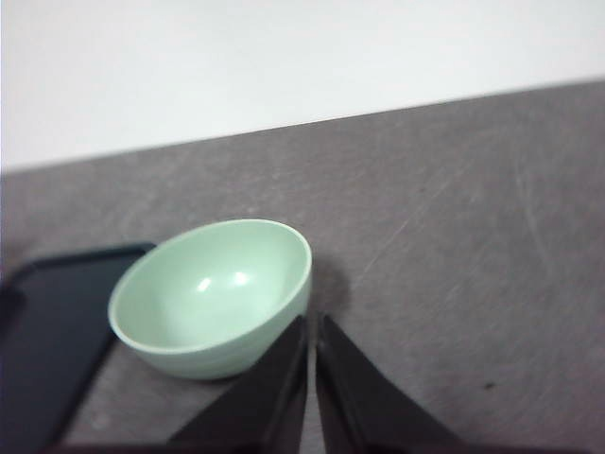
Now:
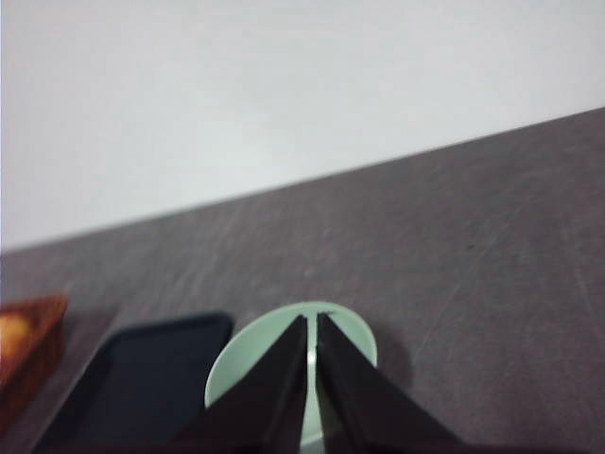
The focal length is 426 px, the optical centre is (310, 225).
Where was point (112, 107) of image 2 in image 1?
[53, 29]
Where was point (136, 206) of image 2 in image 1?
[73, 146]
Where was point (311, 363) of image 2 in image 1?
[239, 275]
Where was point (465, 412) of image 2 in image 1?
[402, 332]
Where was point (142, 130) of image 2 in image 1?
[84, 58]
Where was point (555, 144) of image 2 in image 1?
[514, 108]
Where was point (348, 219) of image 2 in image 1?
[300, 165]
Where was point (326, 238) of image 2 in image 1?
[275, 181]
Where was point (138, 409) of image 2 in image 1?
[39, 330]
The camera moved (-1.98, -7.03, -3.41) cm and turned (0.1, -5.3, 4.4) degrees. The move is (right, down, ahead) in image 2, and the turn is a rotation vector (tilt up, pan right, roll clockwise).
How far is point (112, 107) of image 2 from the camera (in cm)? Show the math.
Match in image 1: (53, 29)
Lens distortion: small
With the camera's turn undone = (53, 29) rotated by (-0.1, 5.3, -4.4) degrees = (91, 58)
Parallax in y = 58 - 107 = -49 px
Pixels from centre = 58 - 225 = -167 px
Depth = (focal length × move down - pixels from centre × move ahead) / parallax = (426 × (-7.03) - (-167) × (-3.41)) / (-49) = (-2994.78 - 569.47) / (-49) = -3564.25 / (-49) = 72.7 cm
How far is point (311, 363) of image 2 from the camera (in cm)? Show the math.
Match in image 1: (239, 275)
Lens distortion: small
With the camera's turn undone = (239, 275) rotated by (-0.1, 5.3, -4.4) degrees = (283, 279)
Parallax in y = 279 - 363 = -84 px
Pixels from centre = 279 - 225 = 54 px
Depth = (focal length × move down - pixels from centre × move ahead) / parallax = (426 × (-7.03) - 54 × (-3.41)) / (-84) = (-2994.78 - (-184.14)) / (-84) = -2810.64 / (-84) = 33.5 cm
